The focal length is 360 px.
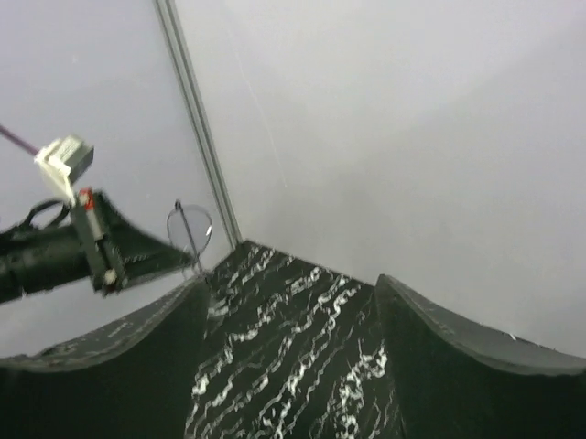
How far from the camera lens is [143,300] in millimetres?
911

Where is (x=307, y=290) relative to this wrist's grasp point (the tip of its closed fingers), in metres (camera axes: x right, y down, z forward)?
(0.028, 0.149, 0.755)

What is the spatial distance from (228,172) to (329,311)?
447 millimetres

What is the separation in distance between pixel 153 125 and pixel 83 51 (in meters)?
0.193

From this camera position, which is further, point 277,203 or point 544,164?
point 277,203

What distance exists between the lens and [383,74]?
57.5 centimetres

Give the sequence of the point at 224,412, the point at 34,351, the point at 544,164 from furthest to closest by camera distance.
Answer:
the point at 34,351 > the point at 224,412 > the point at 544,164

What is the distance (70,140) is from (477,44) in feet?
1.683

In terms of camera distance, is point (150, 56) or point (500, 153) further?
point (150, 56)

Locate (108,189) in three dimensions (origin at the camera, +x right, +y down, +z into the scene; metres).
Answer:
(-0.407, -0.073, 0.770)

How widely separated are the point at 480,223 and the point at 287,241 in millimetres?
509

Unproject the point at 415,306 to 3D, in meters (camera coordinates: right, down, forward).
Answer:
(0.032, 0.023, 0.097)

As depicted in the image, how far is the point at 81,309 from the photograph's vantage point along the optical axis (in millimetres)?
789

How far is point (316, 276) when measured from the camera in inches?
36.93

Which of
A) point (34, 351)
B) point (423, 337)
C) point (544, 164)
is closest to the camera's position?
point (423, 337)

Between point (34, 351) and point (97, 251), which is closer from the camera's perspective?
point (97, 251)

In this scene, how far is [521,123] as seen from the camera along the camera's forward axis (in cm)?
50.1

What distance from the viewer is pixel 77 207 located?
338 millimetres

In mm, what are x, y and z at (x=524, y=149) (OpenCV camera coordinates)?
(332, -108, 518)

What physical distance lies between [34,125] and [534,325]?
998mm

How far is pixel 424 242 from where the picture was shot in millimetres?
721

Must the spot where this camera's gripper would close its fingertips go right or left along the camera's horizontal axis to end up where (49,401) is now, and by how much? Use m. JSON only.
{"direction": "left", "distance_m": 0.033}

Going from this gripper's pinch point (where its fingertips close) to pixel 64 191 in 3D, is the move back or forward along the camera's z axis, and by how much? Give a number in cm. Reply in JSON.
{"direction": "forward", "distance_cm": 20.5}

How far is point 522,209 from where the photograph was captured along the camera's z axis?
0.569 m

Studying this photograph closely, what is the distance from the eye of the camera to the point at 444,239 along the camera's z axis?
687mm

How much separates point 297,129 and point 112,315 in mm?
616

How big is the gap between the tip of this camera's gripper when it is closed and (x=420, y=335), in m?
0.072
